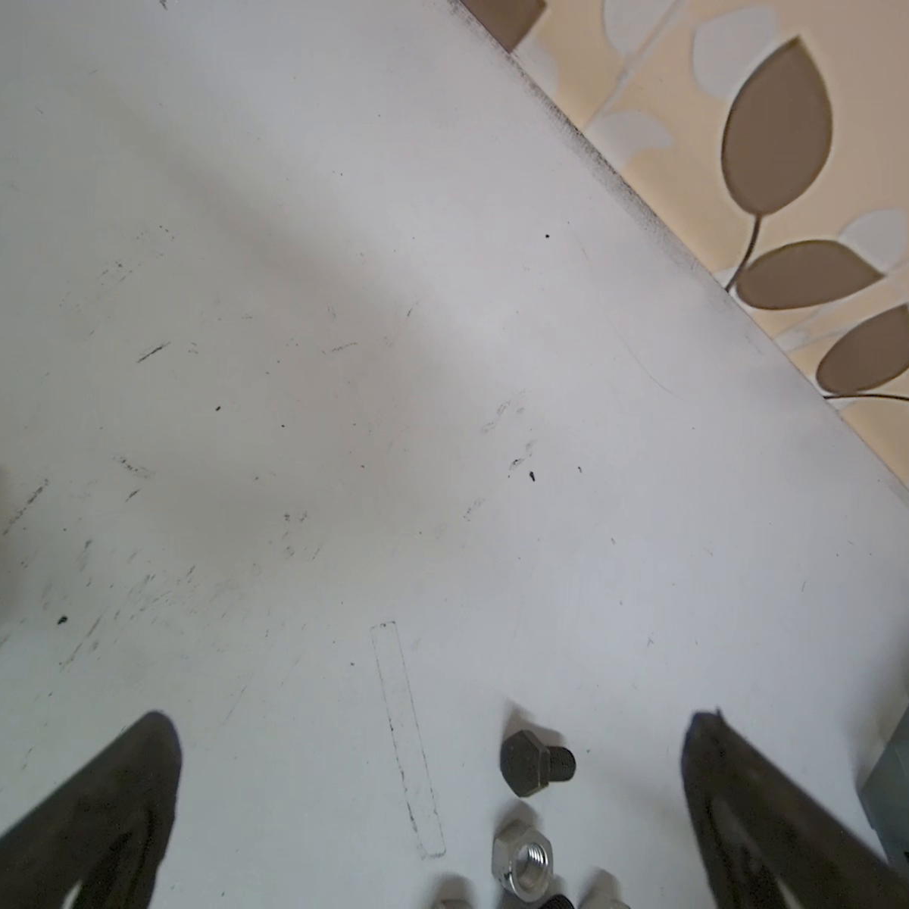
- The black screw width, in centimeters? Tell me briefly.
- About 3.1 cm.
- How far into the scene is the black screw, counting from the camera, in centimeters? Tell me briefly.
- Estimated at 22.0 cm.
